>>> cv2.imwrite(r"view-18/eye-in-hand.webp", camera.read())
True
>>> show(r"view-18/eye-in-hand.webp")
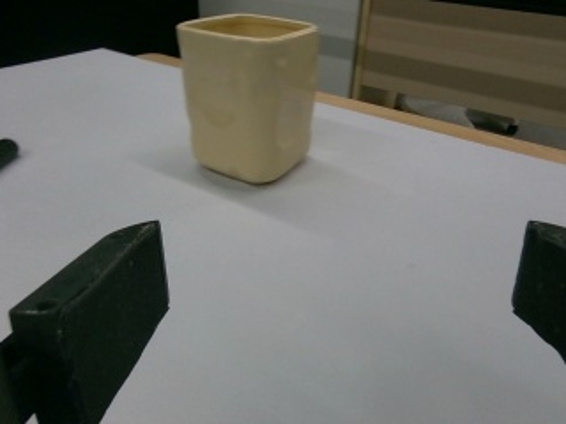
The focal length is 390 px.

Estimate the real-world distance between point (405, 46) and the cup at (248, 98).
A straight line from point (405, 46) to the cup at (248, 98) would be 128.8 centimetres long.
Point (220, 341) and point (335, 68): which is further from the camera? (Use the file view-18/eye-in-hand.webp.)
Seen from the camera, of point (220, 341) and point (335, 68) the further one is point (335, 68).
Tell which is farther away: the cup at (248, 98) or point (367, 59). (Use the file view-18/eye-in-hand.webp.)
Between the cup at (248, 98) and point (367, 59), the object deeper in the scene is point (367, 59).
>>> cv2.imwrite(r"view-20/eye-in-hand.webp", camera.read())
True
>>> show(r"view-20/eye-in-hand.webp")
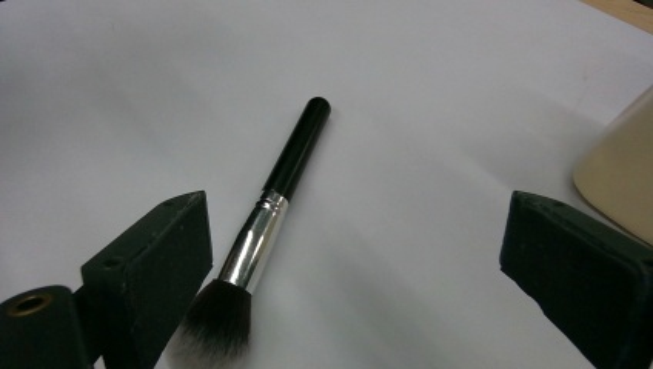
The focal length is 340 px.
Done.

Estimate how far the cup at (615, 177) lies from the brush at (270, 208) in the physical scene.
The Euclidean distance from the brush at (270, 208) to the cup at (615, 177) measures 17.7 centimetres.
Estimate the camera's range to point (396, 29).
The camera is separated from point (396, 29) by 27.8 centimetres.
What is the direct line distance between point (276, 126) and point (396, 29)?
Point (396, 29) lies at a distance from point (276, 126) of about 14.3 centimetres.
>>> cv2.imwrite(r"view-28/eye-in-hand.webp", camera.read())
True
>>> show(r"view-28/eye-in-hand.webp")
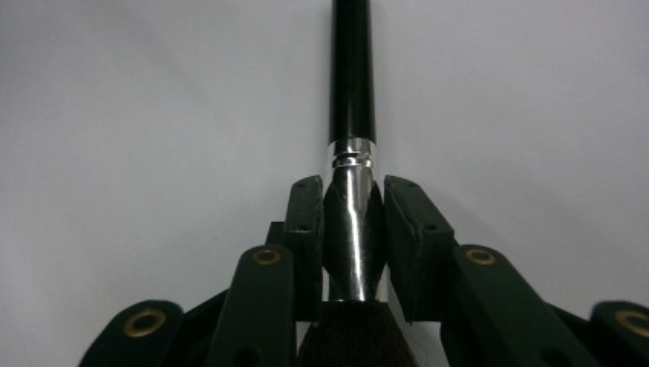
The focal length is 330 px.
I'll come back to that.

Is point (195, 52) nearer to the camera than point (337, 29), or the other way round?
Weighing point (337, 29) against point (195, 52) for camera distance, the nearer is point (337, 29).
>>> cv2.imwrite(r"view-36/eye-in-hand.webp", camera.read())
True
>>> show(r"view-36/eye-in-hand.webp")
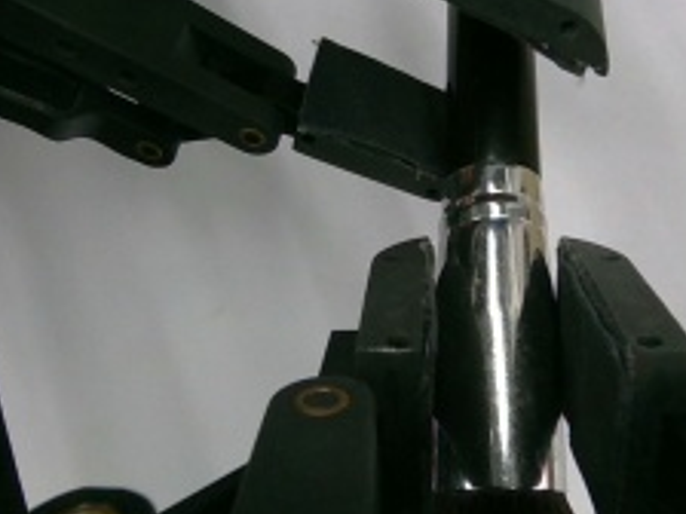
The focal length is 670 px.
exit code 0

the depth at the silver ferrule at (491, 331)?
From the lens, the silver ferrule at (491, 331) is about 8.1 centimetres away.
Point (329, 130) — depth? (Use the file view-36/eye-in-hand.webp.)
The camera sees point (329, 130) at a depth of 12.4 centimetres.
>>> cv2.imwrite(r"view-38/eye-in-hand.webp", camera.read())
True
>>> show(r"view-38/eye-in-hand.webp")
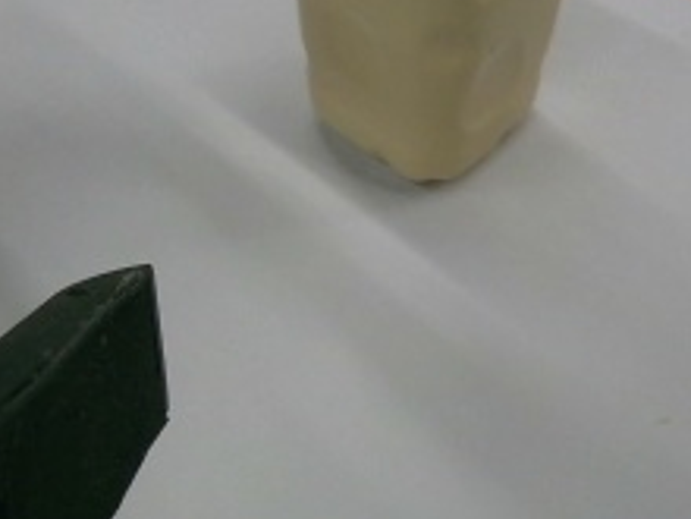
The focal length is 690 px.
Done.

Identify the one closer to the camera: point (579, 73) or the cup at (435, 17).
In this photo, of point (579, 73) and the cup at (435, 17), the one closer to the camera is the cup at (435, 17).
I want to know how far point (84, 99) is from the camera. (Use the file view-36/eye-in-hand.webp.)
Measured from the camera, point (84, 99) is 13.3 centimetres away.
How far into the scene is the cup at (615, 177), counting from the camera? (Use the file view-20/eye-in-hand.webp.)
The camera is separated from the cup at (615, 177) by 17.0 centimetres.
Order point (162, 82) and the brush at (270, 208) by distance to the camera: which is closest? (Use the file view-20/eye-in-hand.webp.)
Comparing point (162, 82) and the brush at (270, 208), the smaller distance from the camera belongs to the brush at (270, 208).
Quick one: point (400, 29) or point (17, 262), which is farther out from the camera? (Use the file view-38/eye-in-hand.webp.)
Checking point (17, 262) against point (400, 29), the farther from the camera turns out to be point (17, 262).
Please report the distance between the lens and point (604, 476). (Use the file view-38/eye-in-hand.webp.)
From the lens, point (604, 476) is about 22.2 centimetres away.
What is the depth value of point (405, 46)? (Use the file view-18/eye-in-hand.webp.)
Point (405, 46) sits 134.7 centimetres from the camera.
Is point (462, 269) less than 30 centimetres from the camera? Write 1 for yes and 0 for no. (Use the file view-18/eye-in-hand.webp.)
1
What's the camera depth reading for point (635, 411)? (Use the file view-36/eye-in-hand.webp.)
The depth of point (635, 411) is 6.6 centimetres.
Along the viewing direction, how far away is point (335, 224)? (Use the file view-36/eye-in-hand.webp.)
Looking through the camera, point (335, 224) is about 21.2 centimetres away.
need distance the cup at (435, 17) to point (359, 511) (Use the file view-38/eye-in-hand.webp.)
A straight line from the cup at (435, 17) to point (359, 511) would be 16.0 centimetres long.
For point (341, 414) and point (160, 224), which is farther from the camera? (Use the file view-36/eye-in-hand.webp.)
Of point (341, 414) and point (160, 224), the one with the larger depth is point (160, 224).
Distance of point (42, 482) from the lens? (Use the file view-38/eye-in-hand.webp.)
The estimated depth of point (42, 482) from the camera is 6.9 centimetres.
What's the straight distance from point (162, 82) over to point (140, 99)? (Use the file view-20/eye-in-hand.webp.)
The vector from point (162, 82) to point (140, 99) has a length of 2.0 centimetres.
